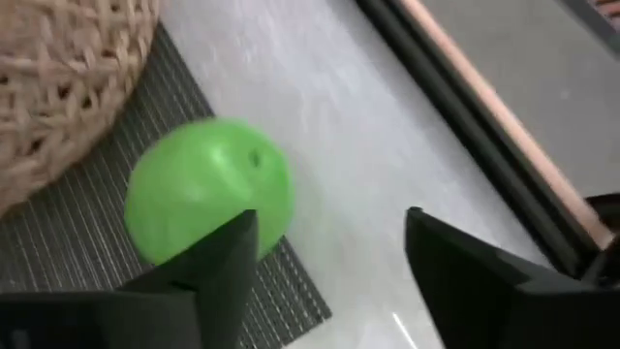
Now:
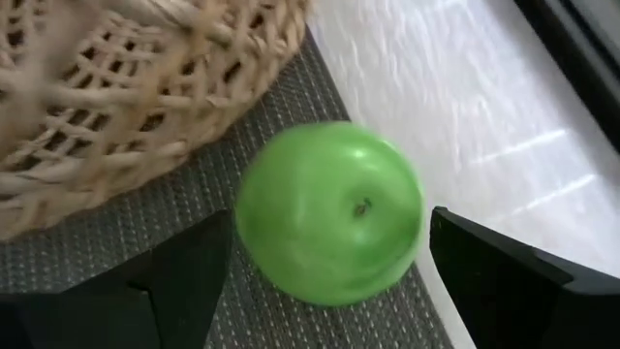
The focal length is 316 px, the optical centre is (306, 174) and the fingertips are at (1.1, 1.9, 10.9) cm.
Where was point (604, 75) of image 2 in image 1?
[423, 63]
